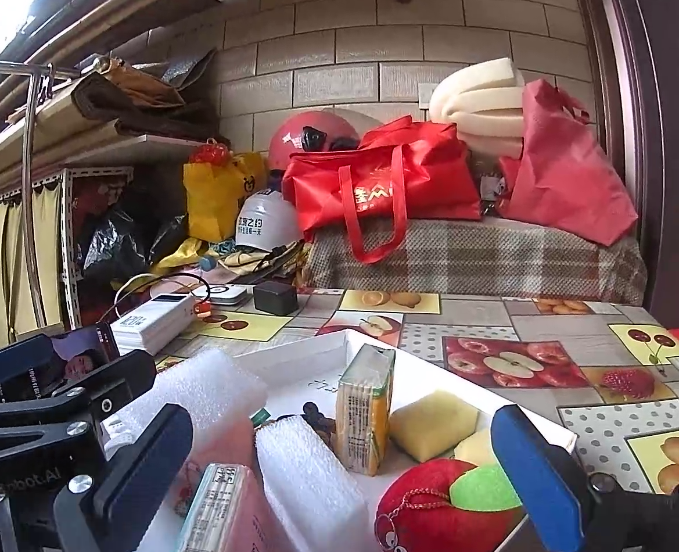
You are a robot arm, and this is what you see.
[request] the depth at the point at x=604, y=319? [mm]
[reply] 441 millimeters
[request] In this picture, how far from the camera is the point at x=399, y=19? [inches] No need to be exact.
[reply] 36 inches
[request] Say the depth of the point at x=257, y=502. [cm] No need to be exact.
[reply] 14 centimeters
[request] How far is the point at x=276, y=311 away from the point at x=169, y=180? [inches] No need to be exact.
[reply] 34 inches
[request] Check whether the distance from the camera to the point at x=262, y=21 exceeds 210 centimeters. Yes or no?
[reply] no
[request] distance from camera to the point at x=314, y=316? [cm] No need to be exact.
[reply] 53 centimeters
